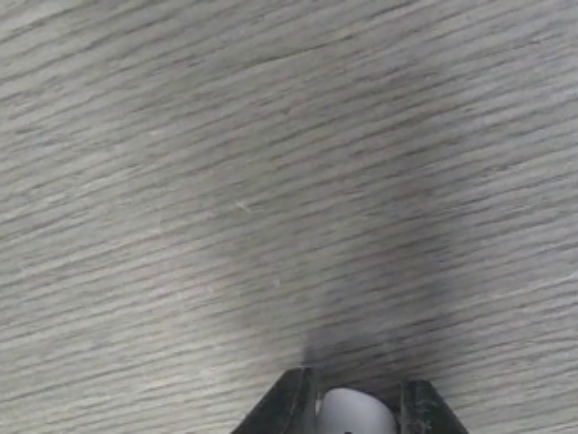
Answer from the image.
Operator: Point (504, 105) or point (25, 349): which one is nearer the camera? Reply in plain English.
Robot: Of the two, point (504, 105) and point (25, 349), the one nearest the camera is point (504, 105).
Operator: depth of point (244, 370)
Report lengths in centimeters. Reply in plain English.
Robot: Point (244, 370) appears at a camera distance of 15.2 centimeters.
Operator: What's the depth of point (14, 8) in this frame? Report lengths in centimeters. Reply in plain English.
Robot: From the viewpoint of this photo, point (14, 8) is 14.0 centimeters away.
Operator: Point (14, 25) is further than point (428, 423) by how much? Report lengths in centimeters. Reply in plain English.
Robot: The depth offset of point (14, 25) relative to point (428, 423) is 3.0 centimeters.
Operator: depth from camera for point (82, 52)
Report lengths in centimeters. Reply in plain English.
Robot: Looking through the camera, point (82, 52) is about 13.9 centimeters away.
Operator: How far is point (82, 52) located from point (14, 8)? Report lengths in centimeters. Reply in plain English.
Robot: The direct distance between point (82, 52) and point (14, 8) works out to 1.4 centimeters.
